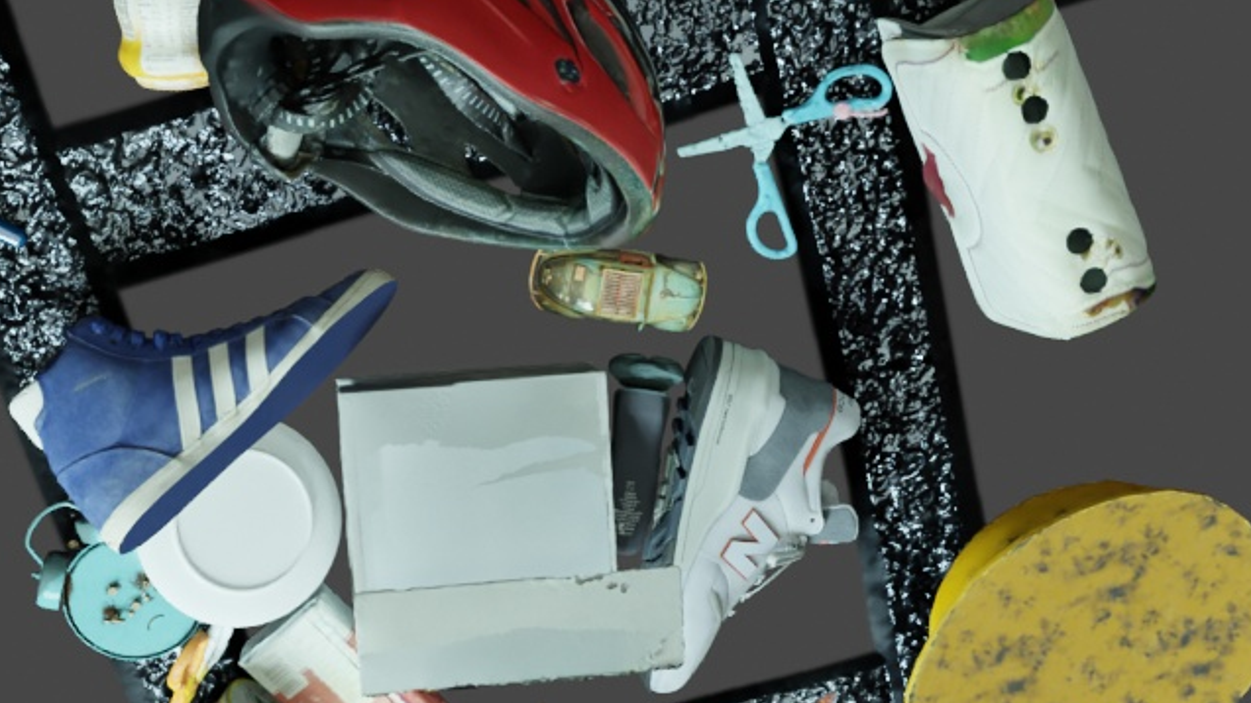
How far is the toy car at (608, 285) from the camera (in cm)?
111.0
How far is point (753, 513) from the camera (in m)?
1.119
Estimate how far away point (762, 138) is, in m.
1.101
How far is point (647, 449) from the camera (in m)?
1.133
